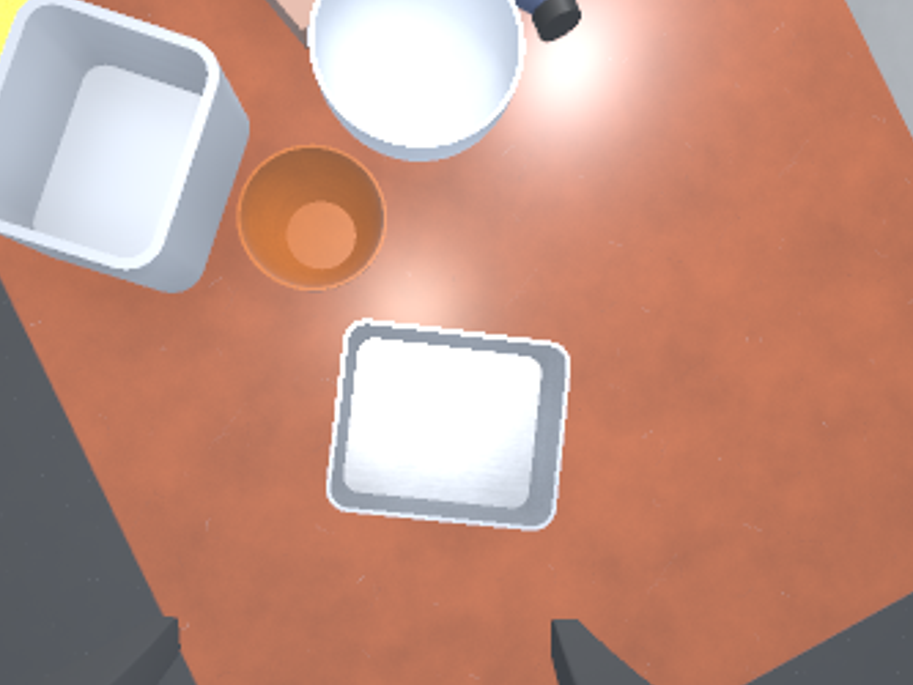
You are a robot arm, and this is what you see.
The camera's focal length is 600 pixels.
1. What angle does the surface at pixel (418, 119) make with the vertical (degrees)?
90 deg.
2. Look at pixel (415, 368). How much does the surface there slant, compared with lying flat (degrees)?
0 deg.
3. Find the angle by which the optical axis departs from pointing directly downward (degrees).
8 deg.
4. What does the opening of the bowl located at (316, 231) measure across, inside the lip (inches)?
3.5 inches.
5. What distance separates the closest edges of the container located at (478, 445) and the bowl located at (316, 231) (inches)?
1.1 inches.
